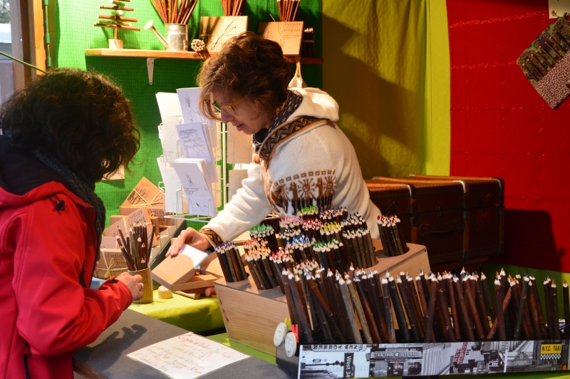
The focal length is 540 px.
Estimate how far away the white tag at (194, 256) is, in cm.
209.2
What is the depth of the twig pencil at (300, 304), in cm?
116.4
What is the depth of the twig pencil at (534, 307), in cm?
121.4
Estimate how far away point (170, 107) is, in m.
2.744
